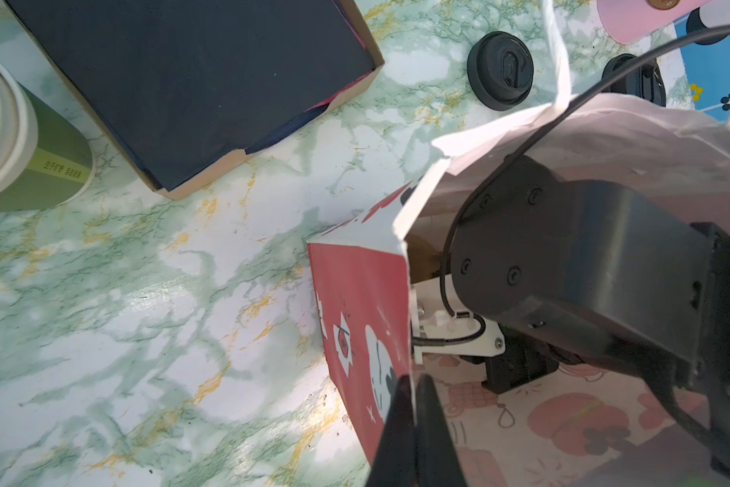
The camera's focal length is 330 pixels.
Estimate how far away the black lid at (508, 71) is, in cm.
43.2
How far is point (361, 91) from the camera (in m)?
0.334
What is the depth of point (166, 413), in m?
0.265
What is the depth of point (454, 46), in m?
0.402
